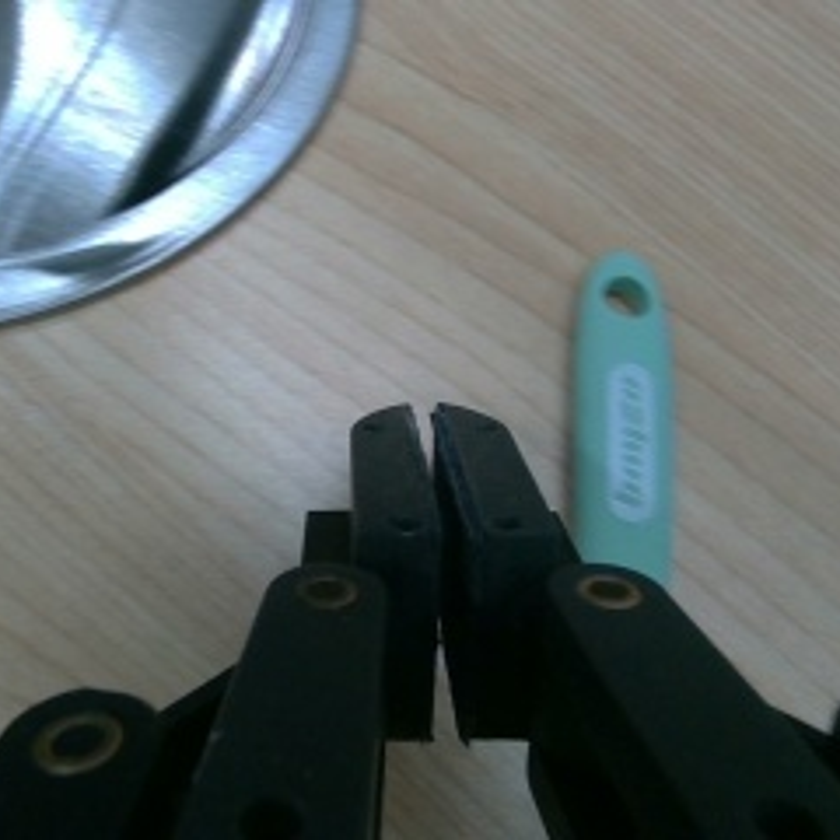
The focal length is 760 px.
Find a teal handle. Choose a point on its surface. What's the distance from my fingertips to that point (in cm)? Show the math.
Where the fingertips would meet: pixel (419, 463), depth ≈ 11.2 cm
Teal handle: pixel (624, 386), depth ≈ 11.7 cm
Ahead = object depth - fingertip depth = 11.7 - 11.2 = 0.5 cm
Right of the fingertips ≈ 3.2 cm
Down from the fingertips ≈ -1.2 cm
Straight-line distance = √(ahead² + right² + down²) = √(0.5² + 3.2² + (-1.2)²) = 3.5 cm
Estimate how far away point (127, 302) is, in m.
0.122
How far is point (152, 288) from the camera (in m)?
0.123
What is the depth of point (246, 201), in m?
0.127
